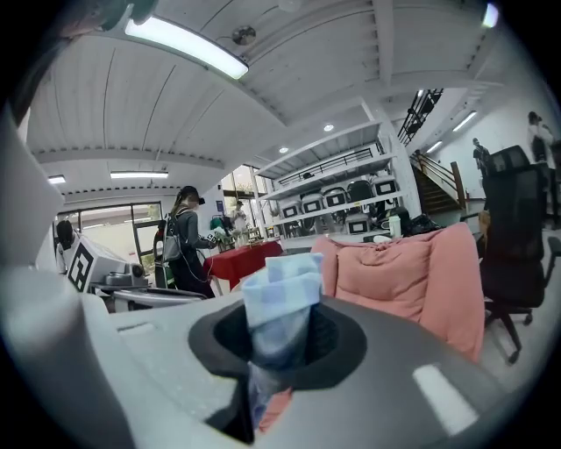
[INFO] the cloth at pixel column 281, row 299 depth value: 0.07 m.
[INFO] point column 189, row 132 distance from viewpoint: 1.82 m.
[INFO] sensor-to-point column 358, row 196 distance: 1.50 m.
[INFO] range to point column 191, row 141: 2.06 m.
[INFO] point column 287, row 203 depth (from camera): 2.06 m.
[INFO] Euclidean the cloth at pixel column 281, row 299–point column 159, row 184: 4.92 m.
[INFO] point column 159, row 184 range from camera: 3.10 m.
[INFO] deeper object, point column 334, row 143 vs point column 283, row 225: Point column 283, row 225.
